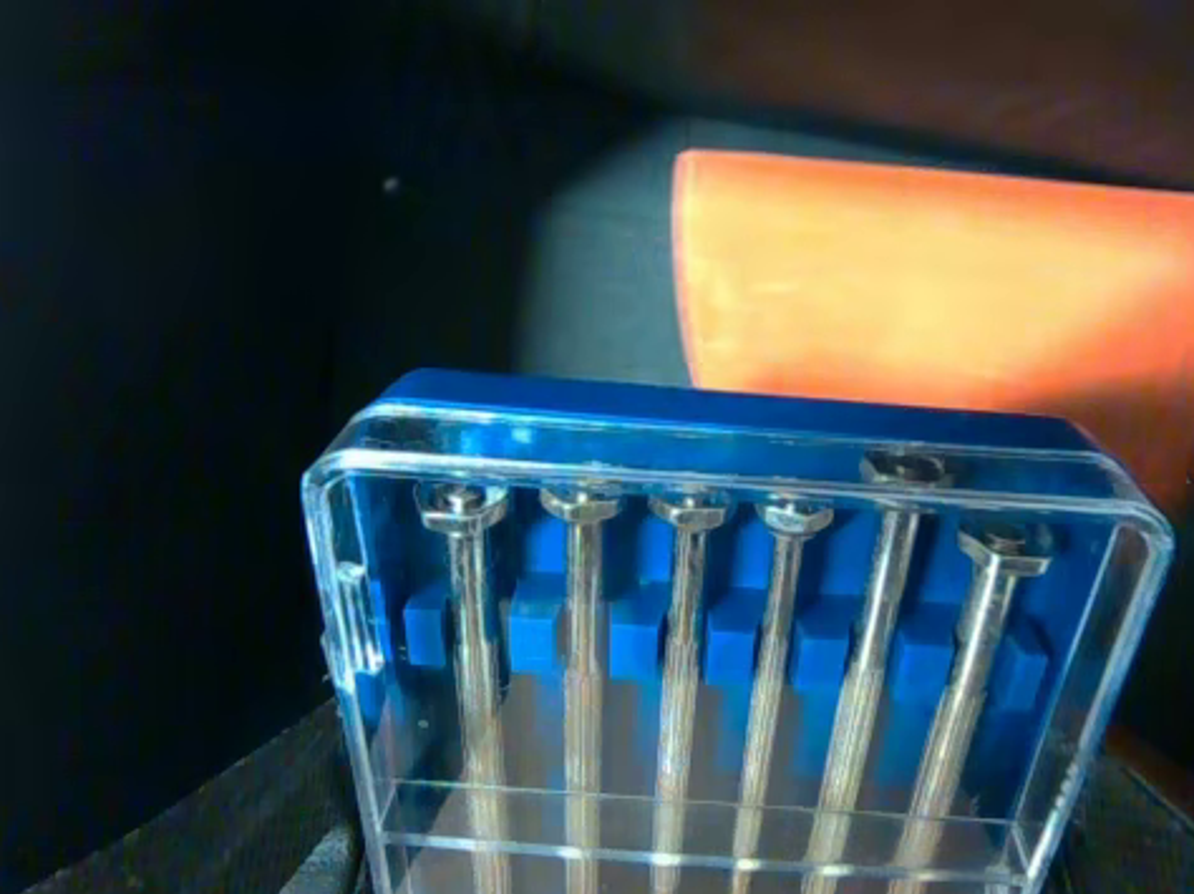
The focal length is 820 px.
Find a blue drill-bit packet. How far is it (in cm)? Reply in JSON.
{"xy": [729, 658], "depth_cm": 6.9}
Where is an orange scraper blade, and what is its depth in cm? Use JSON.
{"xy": [981, 288], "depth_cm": 14.0}
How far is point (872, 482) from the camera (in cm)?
6.3
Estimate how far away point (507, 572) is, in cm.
7.0
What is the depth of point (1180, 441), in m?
0.146
